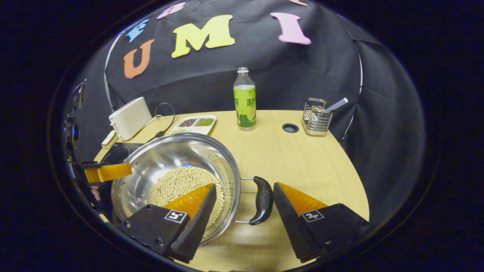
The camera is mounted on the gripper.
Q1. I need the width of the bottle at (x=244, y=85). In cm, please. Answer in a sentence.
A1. The bottle at (x=244, y=85) is roughly 5.8 centimeters across.

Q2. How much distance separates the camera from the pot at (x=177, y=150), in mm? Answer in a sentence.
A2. The camera is separated from the pot at (x=177, y=150) by 249 millimeters.

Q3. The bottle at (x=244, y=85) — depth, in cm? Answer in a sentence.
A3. Looking through the camera, the bottle at (x=244, y=85) is about 29.5 centimeters away.

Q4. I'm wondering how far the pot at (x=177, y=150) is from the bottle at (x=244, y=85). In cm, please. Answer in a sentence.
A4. A string stretched from the bottle at (x=244, y=85) to the pot at (x=177, y=150) would measure 25.1 centimeters.

